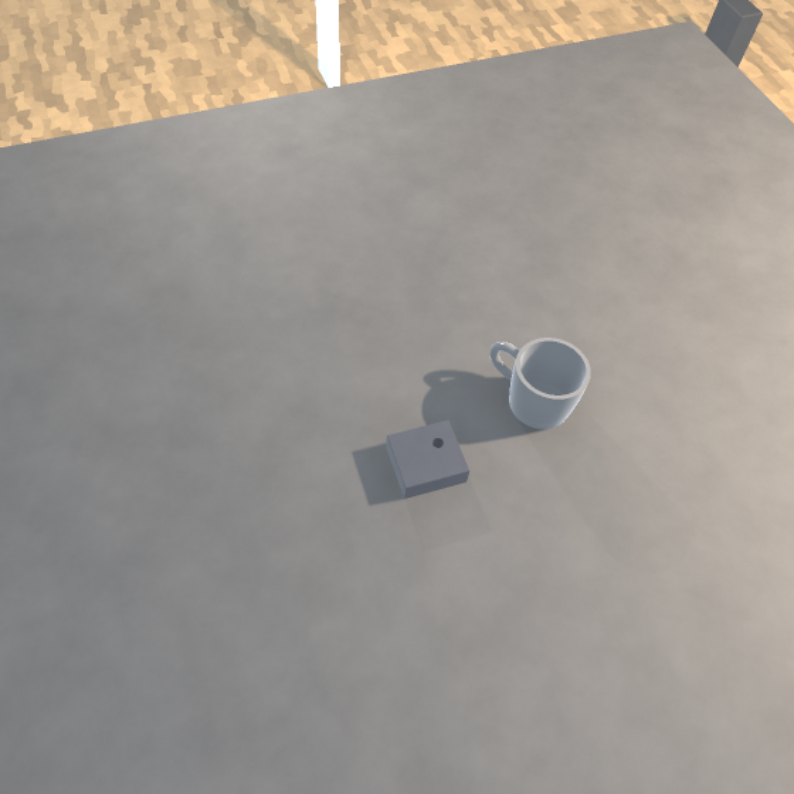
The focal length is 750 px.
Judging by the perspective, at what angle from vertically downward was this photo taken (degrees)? Approximately 33°.
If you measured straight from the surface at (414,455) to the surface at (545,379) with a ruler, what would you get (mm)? Approximately 182mm.
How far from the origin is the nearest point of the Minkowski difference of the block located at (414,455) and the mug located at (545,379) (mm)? Approximately 73mm.
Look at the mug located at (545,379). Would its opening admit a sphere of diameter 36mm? Yes.
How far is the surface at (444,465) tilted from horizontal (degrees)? Approximately 0°.
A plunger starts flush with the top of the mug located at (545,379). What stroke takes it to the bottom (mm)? Approximately 63mm.
